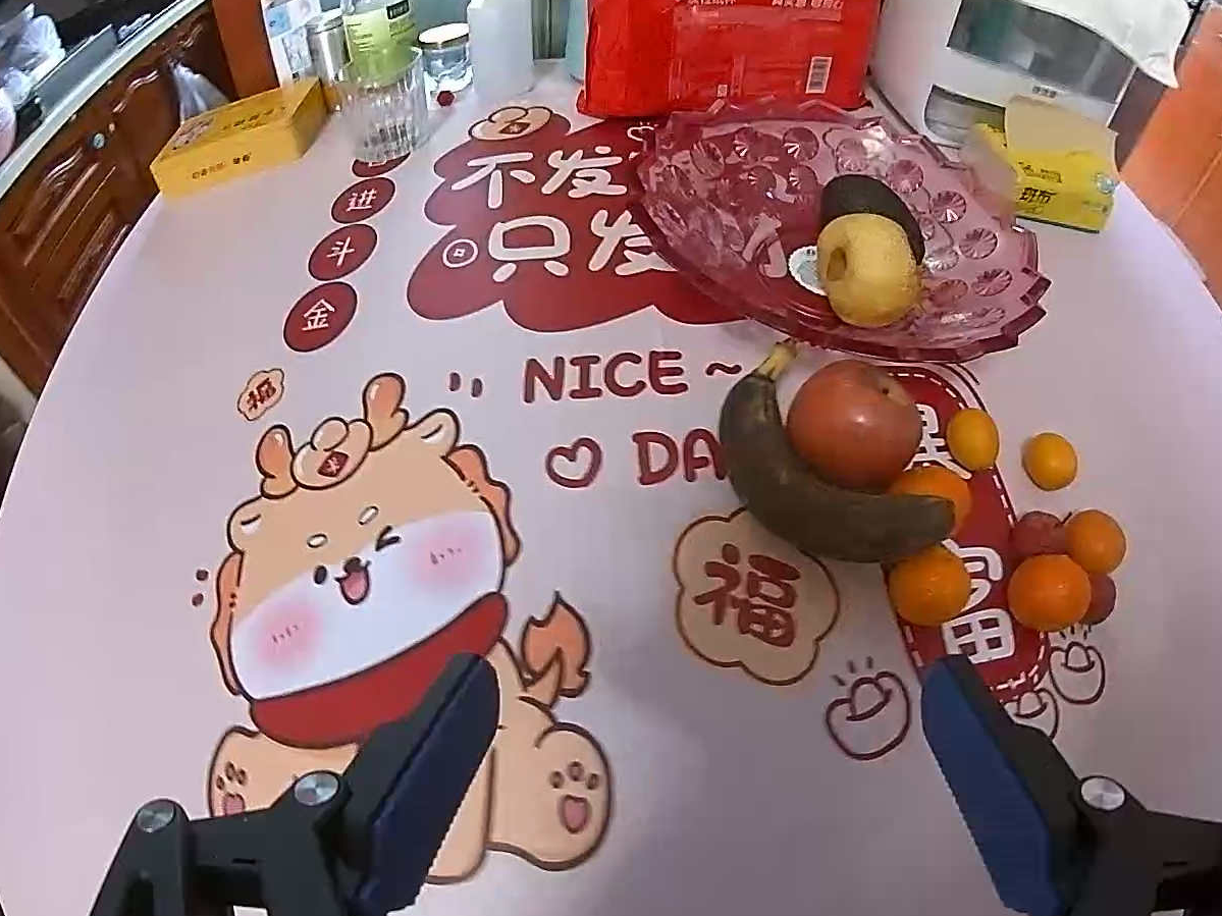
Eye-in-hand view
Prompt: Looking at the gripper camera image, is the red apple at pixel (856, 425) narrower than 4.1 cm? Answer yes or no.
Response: no

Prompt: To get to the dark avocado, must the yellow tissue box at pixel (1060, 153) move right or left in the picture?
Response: left

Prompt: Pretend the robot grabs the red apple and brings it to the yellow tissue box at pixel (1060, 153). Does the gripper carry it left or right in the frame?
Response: right

